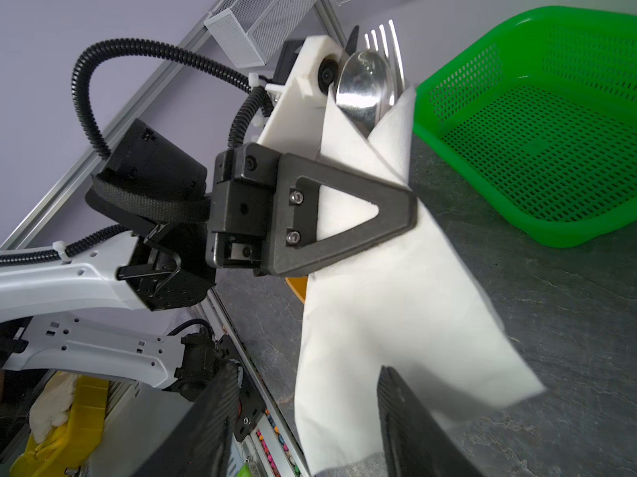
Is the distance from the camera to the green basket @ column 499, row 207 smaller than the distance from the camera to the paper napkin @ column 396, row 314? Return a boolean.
false
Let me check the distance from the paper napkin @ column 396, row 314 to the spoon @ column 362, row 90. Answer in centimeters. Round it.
~10 cm
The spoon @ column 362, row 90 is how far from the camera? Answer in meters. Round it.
~0.13 m
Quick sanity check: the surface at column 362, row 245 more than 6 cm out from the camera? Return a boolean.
true
